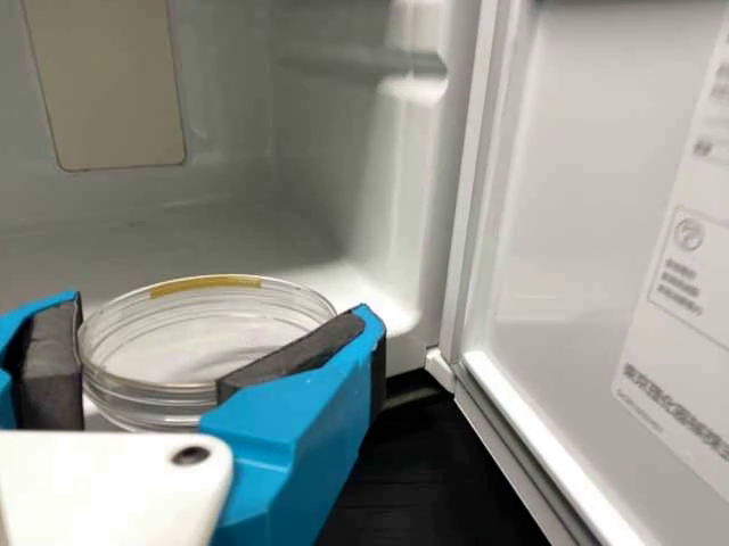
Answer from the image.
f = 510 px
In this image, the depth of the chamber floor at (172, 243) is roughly 436 millimetres.
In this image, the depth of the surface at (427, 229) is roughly 291 millimetres.
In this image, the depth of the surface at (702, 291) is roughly 141 millimetres.
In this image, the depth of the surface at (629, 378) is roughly 176 millimetres.
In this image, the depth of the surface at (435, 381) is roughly 338 millimetres.
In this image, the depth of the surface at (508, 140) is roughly 227 millimetres.
